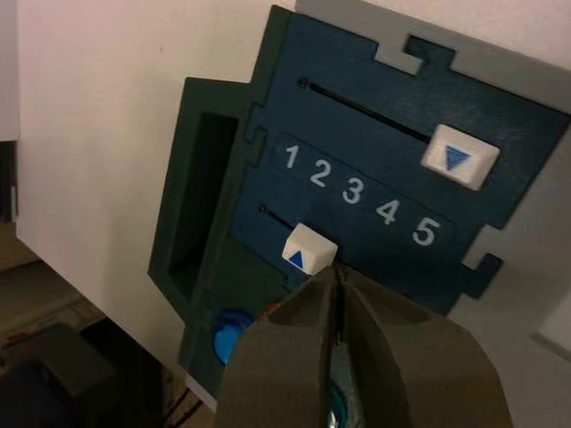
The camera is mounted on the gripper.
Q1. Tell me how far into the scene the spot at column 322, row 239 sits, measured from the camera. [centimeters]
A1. 14

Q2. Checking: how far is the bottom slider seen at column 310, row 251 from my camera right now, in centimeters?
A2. 14

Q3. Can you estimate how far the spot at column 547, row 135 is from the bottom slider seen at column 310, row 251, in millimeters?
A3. 83

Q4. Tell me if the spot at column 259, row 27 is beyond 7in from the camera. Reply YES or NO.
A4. YES

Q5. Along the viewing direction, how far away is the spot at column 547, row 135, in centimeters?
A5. 10

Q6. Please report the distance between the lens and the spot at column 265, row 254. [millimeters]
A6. 171

